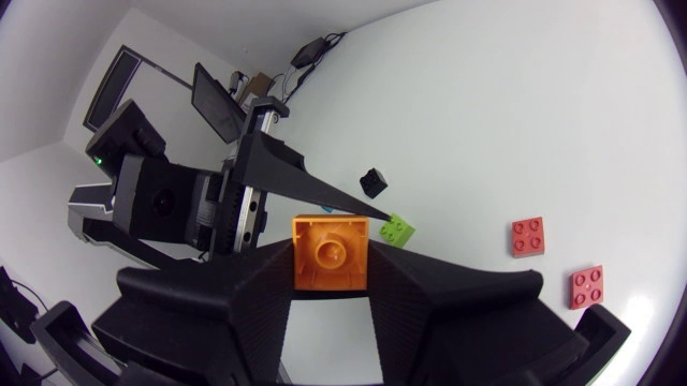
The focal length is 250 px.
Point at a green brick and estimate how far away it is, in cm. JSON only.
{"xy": [397, 231], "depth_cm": 27.6}
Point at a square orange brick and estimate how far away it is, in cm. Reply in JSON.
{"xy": [330, 236], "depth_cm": 10.8}
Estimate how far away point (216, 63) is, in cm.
231.6
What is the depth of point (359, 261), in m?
0.11
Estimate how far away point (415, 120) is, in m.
0.36
